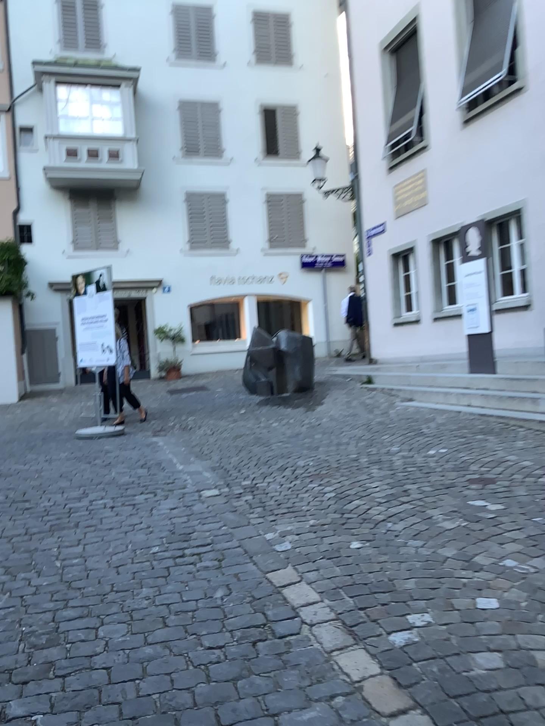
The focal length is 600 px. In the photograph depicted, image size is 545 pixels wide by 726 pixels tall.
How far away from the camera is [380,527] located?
3600 millimetres

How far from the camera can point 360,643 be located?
2377 mm

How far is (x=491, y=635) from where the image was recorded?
2359 mm

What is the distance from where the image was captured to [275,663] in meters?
2.29

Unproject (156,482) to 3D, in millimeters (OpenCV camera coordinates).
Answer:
(-952, 1051, 4984)

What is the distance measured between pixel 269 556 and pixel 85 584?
3.20ft

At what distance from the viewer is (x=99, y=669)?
2299 mm

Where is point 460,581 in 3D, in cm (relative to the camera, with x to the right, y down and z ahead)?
(88, 106, 282)

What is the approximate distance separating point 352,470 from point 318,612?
232 centimetres

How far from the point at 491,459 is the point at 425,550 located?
6.10ft

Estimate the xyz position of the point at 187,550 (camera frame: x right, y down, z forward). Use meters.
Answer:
(-0.48, 1.13, 3.48)

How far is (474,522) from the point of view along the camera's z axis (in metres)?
3.54

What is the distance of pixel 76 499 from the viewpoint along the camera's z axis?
4645 millimetres

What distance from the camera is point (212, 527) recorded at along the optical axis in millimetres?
3844

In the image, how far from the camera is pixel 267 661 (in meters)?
2.31
